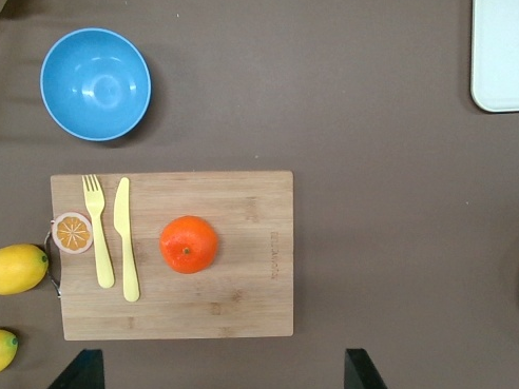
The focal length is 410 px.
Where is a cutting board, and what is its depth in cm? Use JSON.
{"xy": [239, 296], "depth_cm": 57.8}
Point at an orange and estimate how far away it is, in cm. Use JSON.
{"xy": [188, 241], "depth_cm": 51.4}
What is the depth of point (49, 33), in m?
0.539
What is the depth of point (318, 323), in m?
0.595
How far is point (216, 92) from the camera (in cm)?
55.3
